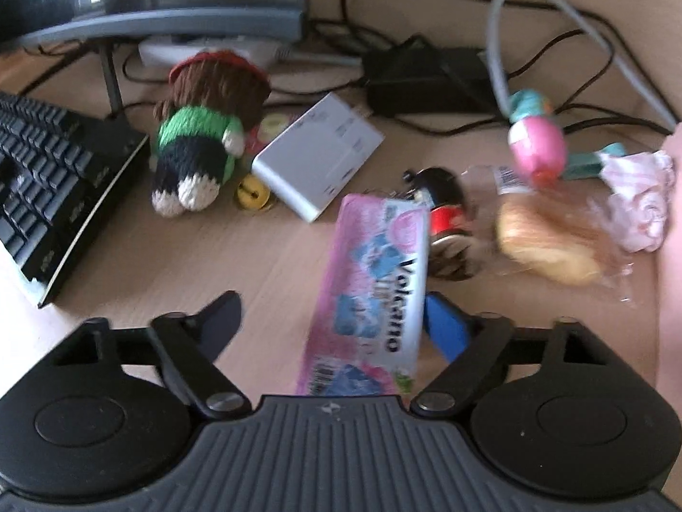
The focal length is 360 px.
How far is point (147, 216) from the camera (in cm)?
21.7
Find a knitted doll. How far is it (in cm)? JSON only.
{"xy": [201, 138], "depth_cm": 19.8}
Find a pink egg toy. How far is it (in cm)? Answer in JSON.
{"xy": [537, 142], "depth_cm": 19.2}
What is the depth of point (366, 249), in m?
0.164
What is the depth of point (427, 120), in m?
0.260
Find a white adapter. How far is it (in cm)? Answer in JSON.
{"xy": [321, 157], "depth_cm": 20.7}
